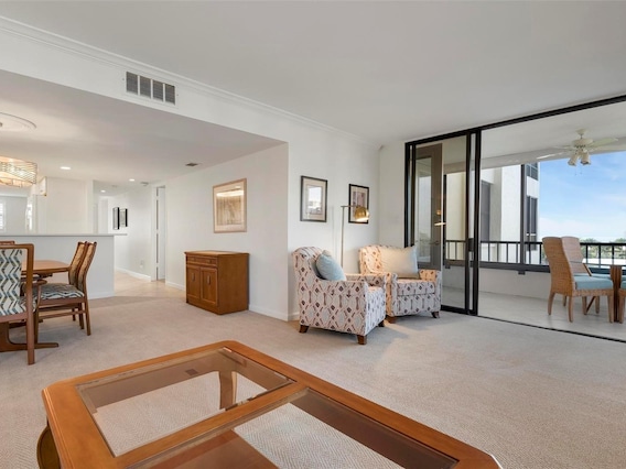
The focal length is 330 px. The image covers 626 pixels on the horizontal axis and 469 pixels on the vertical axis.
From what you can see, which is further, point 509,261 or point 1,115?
point 509,261

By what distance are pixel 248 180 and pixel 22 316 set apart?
2941 millimetres

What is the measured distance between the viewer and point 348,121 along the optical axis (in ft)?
14.0

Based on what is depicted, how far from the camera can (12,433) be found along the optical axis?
172 centimetres

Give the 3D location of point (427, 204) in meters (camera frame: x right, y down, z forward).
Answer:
(1.72, -0.46, 4.95)

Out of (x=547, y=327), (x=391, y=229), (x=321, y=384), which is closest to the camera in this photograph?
(x=321, y=384)

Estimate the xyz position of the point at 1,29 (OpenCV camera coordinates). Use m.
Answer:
(-2.15, -1.42, 2.24)

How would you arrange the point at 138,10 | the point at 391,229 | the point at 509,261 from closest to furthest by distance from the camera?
the point at 138,10 → the point at 391,229 → the point at 509,261

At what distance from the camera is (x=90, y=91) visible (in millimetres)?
2618

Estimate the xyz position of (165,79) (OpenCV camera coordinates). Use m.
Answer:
(-1.36, -1.43, 3.01)

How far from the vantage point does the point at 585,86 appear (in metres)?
3.24

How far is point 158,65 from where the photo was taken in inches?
112

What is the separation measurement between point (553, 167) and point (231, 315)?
6573mm

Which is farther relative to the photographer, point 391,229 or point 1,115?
point 391,229

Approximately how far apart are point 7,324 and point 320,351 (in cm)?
286

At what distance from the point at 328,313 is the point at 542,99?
3.24m

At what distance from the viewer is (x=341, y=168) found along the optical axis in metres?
4.80

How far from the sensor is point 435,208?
4.83 metres

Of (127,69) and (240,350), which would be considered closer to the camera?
(240,350)

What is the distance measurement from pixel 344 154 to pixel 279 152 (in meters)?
1.10

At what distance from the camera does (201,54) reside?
2671 mm

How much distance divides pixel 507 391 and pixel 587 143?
4297 millimetres

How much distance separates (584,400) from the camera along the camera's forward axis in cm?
214
